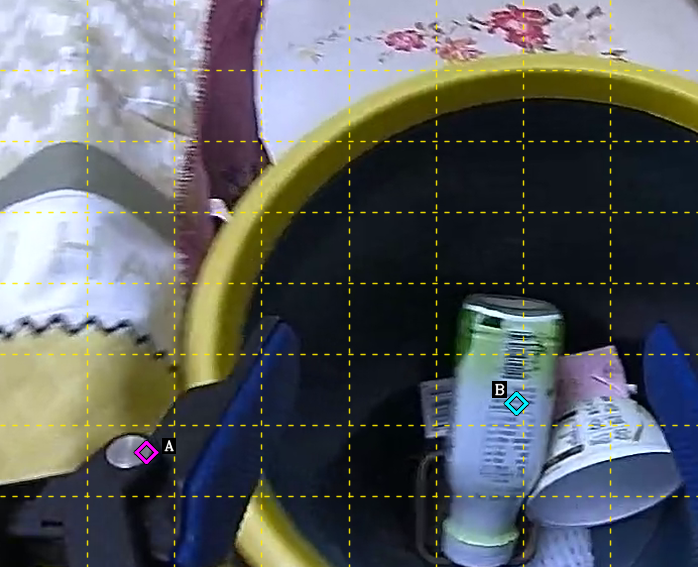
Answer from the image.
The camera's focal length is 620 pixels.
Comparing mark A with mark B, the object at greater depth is mark B.
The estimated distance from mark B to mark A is 237 mm.
